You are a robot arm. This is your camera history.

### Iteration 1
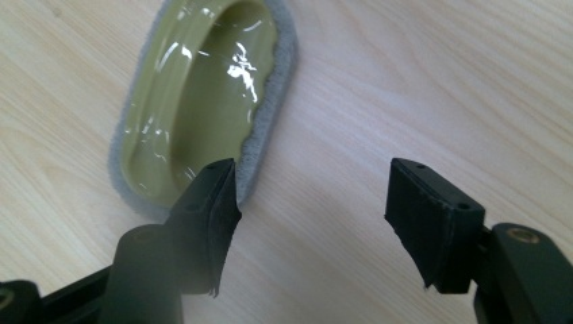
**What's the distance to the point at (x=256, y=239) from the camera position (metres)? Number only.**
0.169


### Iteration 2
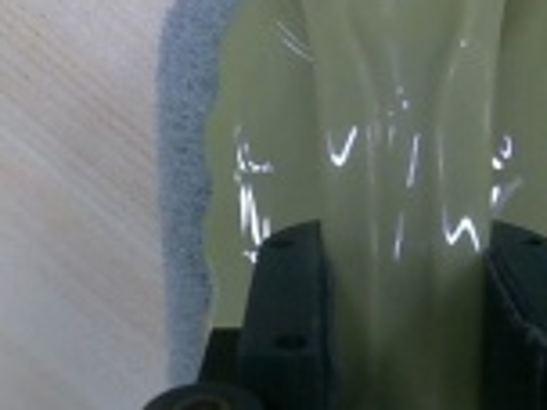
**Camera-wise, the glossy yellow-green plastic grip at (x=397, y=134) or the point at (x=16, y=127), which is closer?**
glossy yellow-green plastic grip at (x=397, y=134)


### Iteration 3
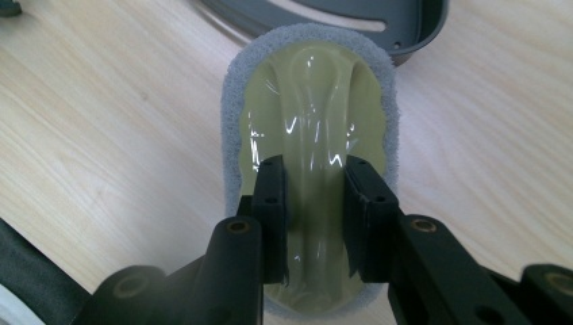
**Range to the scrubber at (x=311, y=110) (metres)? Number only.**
0.095


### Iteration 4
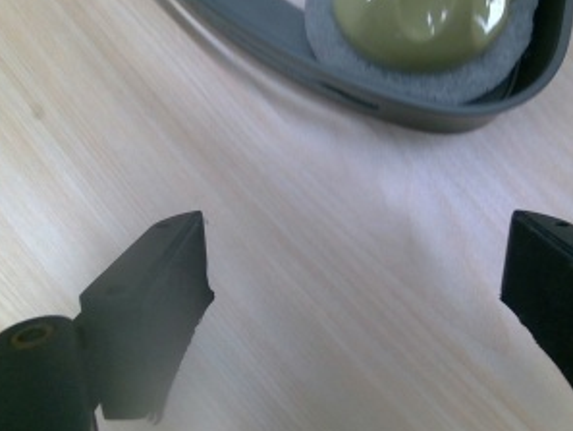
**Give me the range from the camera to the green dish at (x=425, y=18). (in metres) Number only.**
0.124

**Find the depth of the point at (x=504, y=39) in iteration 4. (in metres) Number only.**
0.134

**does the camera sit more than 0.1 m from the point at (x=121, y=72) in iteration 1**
Yes

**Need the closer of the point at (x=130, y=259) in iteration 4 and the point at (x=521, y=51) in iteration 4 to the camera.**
point at (x=130, y=259) in iteration 4

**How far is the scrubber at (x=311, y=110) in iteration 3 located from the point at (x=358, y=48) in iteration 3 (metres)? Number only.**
0.062

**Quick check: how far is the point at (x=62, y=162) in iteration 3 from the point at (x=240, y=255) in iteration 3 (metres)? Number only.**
0.232

